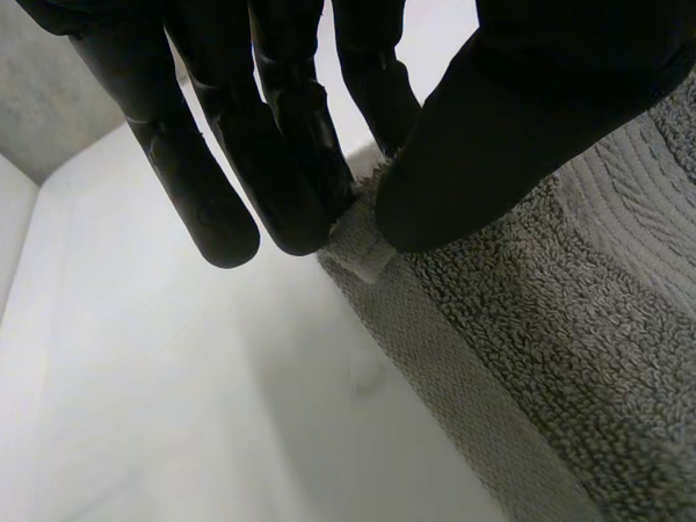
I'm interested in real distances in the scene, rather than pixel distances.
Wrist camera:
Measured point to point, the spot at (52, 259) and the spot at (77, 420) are 22.9cm apart.
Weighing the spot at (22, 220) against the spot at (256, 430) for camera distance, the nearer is the spot at (256, 430).
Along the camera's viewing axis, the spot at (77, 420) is 26.1cm out.
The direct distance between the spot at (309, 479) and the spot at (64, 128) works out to 61.4cm.
